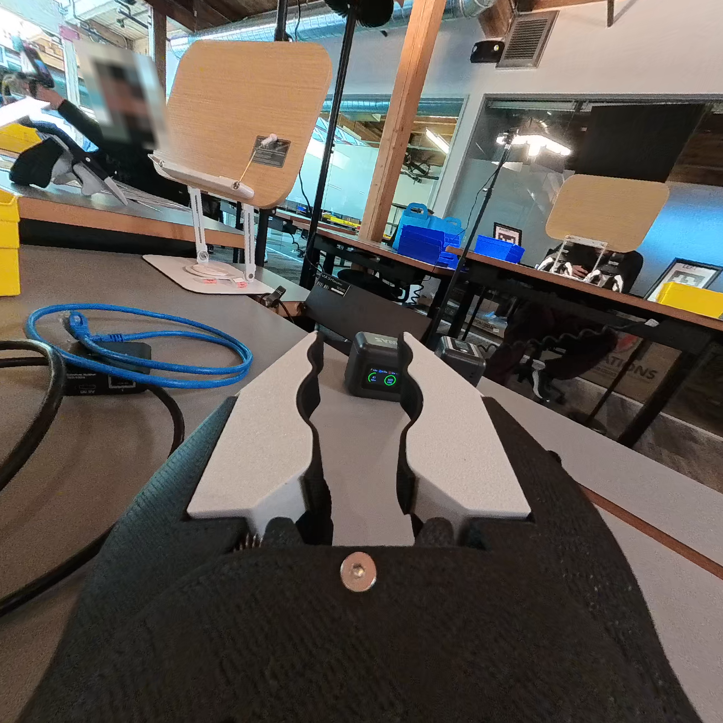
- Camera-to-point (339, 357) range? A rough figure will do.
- 16 inches
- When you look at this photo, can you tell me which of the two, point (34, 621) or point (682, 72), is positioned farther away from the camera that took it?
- point (682, 72)
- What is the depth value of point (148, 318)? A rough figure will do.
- 14 inches
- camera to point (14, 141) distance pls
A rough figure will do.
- 48 inches
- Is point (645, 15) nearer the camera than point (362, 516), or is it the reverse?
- point (362, 516)
